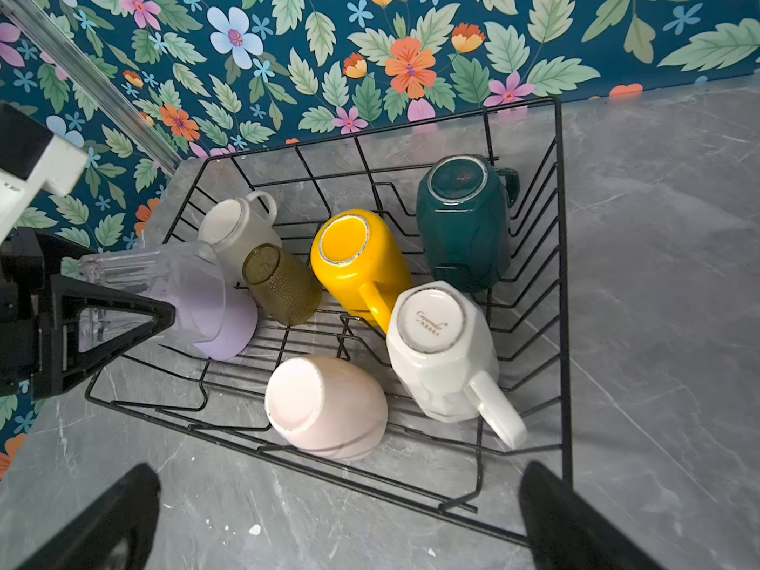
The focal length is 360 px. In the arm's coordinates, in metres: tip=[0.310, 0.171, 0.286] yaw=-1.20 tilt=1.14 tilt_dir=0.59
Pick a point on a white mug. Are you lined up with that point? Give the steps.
White mug: at (438, 336)
Spot straight below the gripper: (473, 535)
Gap right in the picture: about 0.018 m (as if seen from straight overhead; perspective puts the point's pixel left of the landing spot)
Gap up in the picture: about 0.097 m
Picture right, in the arm's axes = (cos(yaw), sin(yaw)) = (cos(-1.20), sin(-1.20)) = (0.362, -0.932)
Picture up, in the arm's axes = (-sin(yaw), cos(yaw)) = (0.932, 0.362)
Move = gap right * picture right + gap up * picture up = 0.018 * (0.362, -0.932) + 0.097 * (0.932, 0.362) = (0.097, 0.018) m
Target = tip + move = (0.310, 0.171) + (0.097, 0.018) = (0.407, 0.189) m
Length of the move = sqrt(0.097^2 + 0.018^2) = 0.099 m
Lined up (within 0.02 m)? 0.099 >= 0.02, so no
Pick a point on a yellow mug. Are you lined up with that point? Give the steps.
Yellow mug: at (359, 266)
Spot straight below the gripper: (473, 535)
Gap right in the picture: about -0.037 m
Gap up in the picture: about 0.175 m
Picture right, in the arm's axes = (cos(yaw), sin(yaw)) = (cos(-1.20), sin(-1.20)) = (0.362, -0.932)
Picture up, in the arm's axes = (-sin(yaw), cos(yaw)) = (0.932, 0.362)
Move = gap right * picture right + gap up * picture up = -0.037 * (0.362, -0.932) + 0.175 * (0.932, 0.362) = (0.150, 0.098) m
Target = tip + move = (0.310, 0.171) + (0.150, 0.098) = (0.460, 0.269) m
Length of the move = sqrt(0.150^2 + 0.098^2) = 0.179 m
Lined up (within 0.02 m)? 0.179 >= 0.02, so no
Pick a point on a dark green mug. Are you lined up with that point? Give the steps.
Dark green mug: at (467, 199)
Spot straight below the gripper: (473, 535)
Gap right in the picture: about 0.058 m
Gap up in the picture: about 0.193 m
Picture right, in the arm's axes = (cos(yaw), sin(yaw)) = (cos(-1.20), sin(-1.20)) = (0.362, -0.932)
Picture up, in the arm's axes = (-sin(yaw), cos(yaw)) = (0.932, 0.362)
Move = gap right * picture right + gap up * picture up = 0.058 * (0.362, -0.932) + 0.193 * (0.932, 0.362) = (0.201, 0.016) m
Target = tip + move = (0.310, 0.171) + (0.201, 0.016) = (0.511, 0.187) m
Length of the move = sqrt(0.201^2 + 0.016^2) = 0.202 m
Lined up (within 0.02 m)? 0.202 >= 0.02, so no
